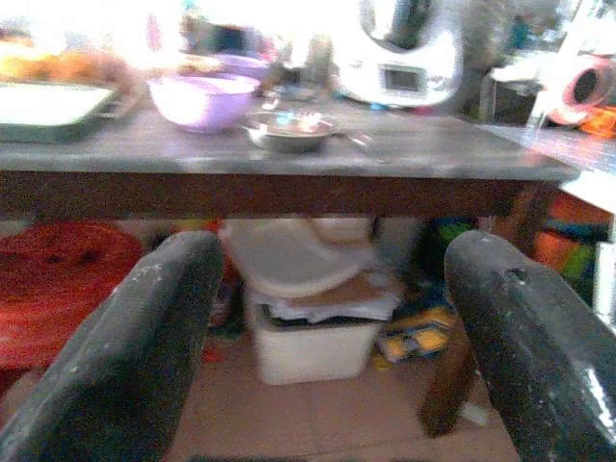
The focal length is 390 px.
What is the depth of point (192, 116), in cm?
52.7
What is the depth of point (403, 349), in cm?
108.7
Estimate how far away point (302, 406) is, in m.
0.998
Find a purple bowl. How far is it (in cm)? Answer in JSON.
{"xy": [236, 64], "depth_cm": 87.9}
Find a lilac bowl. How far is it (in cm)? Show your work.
Position in the image: (204, 105)
Edge pixels: (154, 102), (250, 106)
Apparent size = √((250 - 154)² + (106 - 102)²) = 96 px
Actual size ≈ 13.3 cm
Distance from the camera = focal length × actual size / apparent size = 390 × 13.3 / 96 = 54.0 cm
